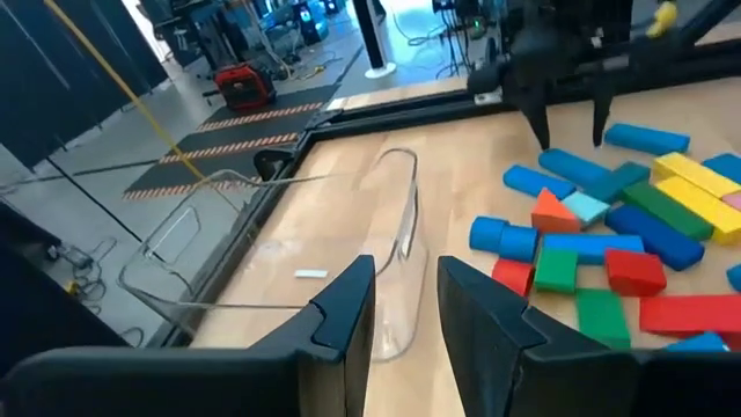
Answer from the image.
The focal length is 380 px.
Input: Moving the yellow block @ [701, 203] away from the photo's centre by pushing: which side is the pusher on, left or right?
Output: left
Input: To bring the yellow block @ [701, 203] to the middle of the view, should the image content be dragged right or left?
Output: left
